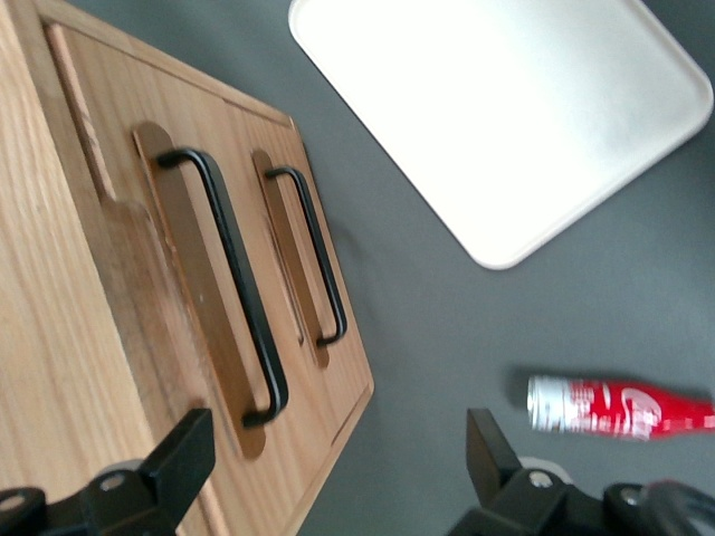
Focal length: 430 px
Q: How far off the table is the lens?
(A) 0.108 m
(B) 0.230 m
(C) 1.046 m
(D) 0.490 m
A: (D) 0.490 m
